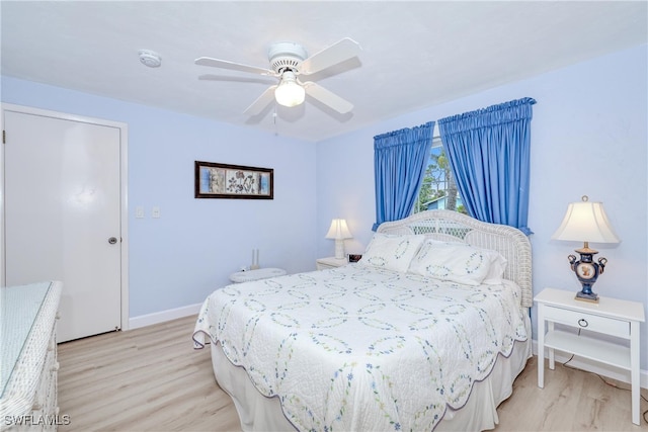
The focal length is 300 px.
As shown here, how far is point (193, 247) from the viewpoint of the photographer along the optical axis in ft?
11.8

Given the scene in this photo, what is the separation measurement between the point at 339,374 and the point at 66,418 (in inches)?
68.9

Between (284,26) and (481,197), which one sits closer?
(284,26)

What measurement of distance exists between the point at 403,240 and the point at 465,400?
1.65m

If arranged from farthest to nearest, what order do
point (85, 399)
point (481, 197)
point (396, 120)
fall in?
1. point (396, 120)
2. point (481, 197)
3. point (85, 399)

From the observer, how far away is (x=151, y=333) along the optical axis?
10.1 ft

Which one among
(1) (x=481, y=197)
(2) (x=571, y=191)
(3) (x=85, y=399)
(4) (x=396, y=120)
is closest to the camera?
(3) (x=85, y=399)

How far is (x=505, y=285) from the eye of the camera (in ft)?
7.70

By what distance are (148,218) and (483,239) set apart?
3.38m

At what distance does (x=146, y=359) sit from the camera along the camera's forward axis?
254cm

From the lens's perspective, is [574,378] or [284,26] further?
[574,378]

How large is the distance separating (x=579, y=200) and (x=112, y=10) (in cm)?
338

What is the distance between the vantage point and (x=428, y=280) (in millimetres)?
2523

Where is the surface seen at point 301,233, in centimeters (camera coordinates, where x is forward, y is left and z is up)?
(461, 34, -26)

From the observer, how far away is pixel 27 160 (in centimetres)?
265

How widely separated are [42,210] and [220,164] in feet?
5.67

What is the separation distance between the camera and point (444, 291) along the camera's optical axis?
2195 millimetres

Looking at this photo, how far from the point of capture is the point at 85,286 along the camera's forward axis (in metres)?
2.94

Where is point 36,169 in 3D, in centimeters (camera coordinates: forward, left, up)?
(269, 253, 41)

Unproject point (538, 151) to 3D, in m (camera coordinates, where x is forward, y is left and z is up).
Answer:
(2.57, -1.80, 0.55)

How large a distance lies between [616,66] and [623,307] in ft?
5.57

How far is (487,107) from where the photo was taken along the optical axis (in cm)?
282

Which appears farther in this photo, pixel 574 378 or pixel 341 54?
pixel 574 378
